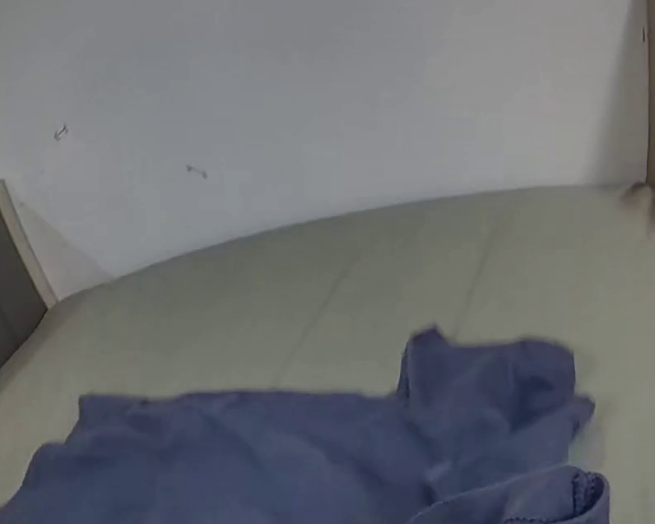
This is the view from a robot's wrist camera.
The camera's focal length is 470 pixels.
Operator: Is point (284,71) farther from the camera than point (480,215)?
Robot: Yes.
Operator: How far away from the viewer does point (422,245) sit, in centimetres? Just the number.
Robot: 71.1
Operator: I want to know how far point (168,470) is from the camera. Measure in centimetres. Just the number.
Robot: 37.6
Operator: Quick one: point (155,447) or point (215,58), which is farther out from the camera?
Robot: point (215,58)
Operator: How far back from the lens is point (351,405), in centimetres? Just the number.
Robot: 38.0
Operator: How far is point (351,405) to point (422,245), in centimetres? Just the number.
Robot: 38.1
Operator: Please estimate how far point (480,215) lies from point (168,470). Measure in centimetres. Just the number.
Robot: 62.4
